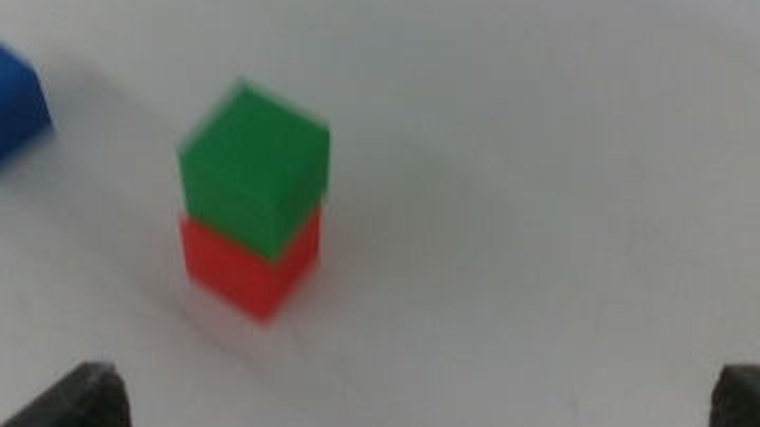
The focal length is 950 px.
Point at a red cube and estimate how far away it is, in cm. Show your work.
Pixel: (252, 280)
Endpoints: (188, 271), (313, 263)
Span in pixels = √((313 - 188)² + (271 - 263)²) = 125 px
Physical span ≈ 6.2 cm
Depth = focal length · physical span / span in pixels = 950 · 6.2 / 125 = 47.1 cm
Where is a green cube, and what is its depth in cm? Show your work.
Pixel: (256, 151)
Endpoints: (218, 232), (290, 105)
Span in pixels = √((290 - 218)² + (232 - 105)²) = 146 px
Physical span ≈ 6.7 cm
Depth = focal length · physical span / span in pixels = 950 · 6.7 / 146 = 43.6 cm
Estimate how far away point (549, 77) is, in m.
0.59
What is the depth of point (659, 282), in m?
0.51
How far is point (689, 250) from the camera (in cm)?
51.9
